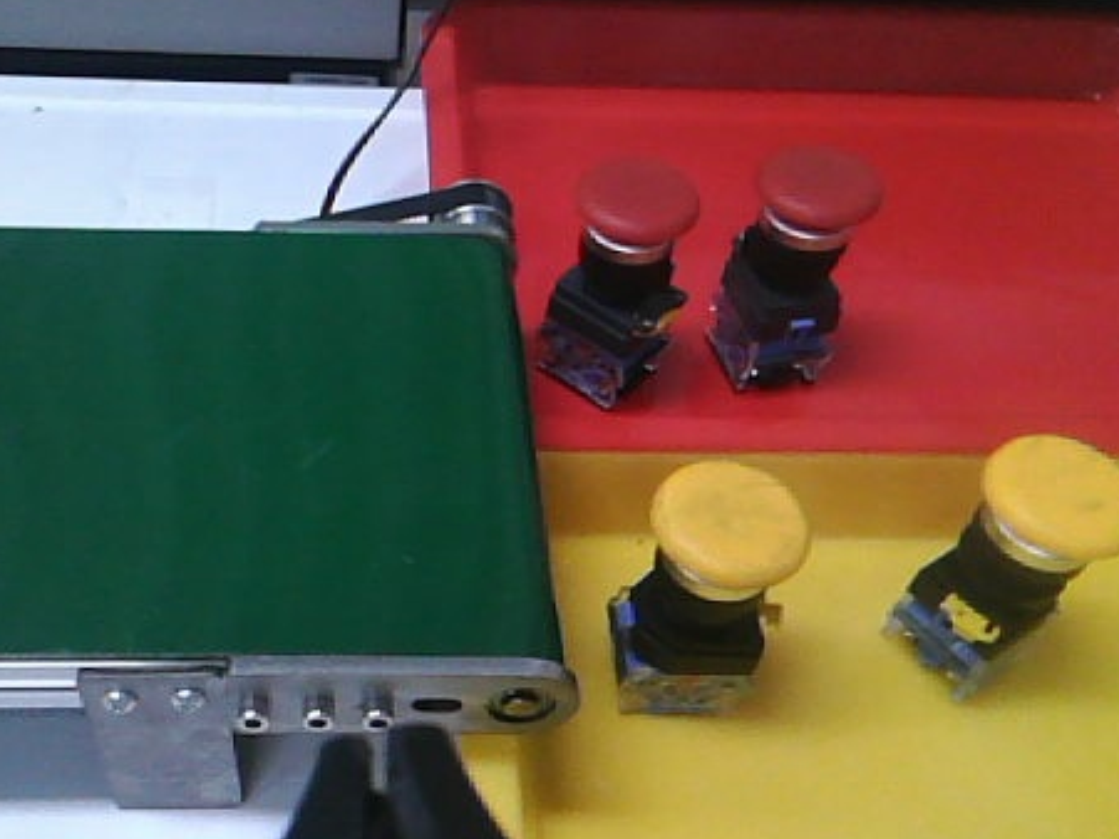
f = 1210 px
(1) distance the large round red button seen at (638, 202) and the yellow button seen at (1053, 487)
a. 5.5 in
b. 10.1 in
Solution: a
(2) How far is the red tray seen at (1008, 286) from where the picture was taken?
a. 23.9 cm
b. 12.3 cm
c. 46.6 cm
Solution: c
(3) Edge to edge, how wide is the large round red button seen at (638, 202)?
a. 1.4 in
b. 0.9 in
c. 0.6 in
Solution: a
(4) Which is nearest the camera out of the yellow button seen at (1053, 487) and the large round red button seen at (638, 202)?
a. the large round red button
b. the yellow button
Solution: b
